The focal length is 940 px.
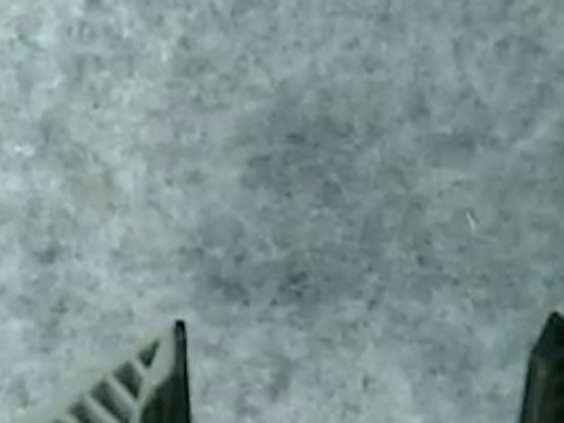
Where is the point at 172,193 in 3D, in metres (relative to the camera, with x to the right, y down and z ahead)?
(-0.015, -0.002, 0.131)

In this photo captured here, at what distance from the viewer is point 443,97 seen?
13.0cm

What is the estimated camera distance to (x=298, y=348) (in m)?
0.138

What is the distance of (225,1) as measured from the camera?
0.124m

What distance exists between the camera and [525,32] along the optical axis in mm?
128

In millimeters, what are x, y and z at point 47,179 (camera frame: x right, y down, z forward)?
(-32, -4, 130)

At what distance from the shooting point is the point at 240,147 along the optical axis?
0.426 ft

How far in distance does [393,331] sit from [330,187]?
2.4cm

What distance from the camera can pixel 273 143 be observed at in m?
0.130

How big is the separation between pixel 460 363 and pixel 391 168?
0.032 m

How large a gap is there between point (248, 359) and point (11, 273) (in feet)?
0.118

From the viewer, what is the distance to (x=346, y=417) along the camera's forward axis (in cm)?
14.2

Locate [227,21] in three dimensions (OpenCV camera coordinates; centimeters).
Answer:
(-0.7, -2.5, 12.5)

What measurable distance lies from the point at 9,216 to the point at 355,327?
52 mm

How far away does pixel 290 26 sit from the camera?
0.126 meters

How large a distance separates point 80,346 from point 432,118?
0.197 feet

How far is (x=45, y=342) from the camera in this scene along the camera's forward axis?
0.137m
